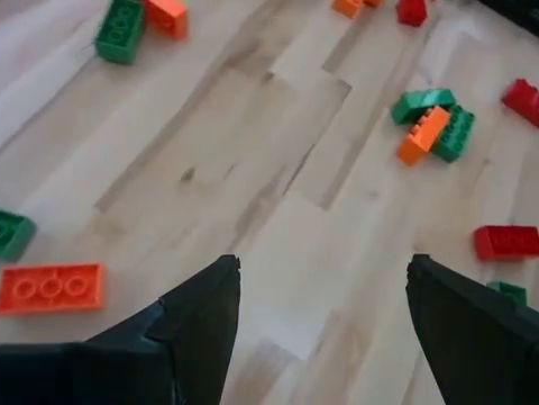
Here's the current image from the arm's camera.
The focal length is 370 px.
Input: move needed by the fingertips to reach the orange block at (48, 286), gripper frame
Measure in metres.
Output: left 0.184 m, then down 0.086 m, then forward 0.125 m
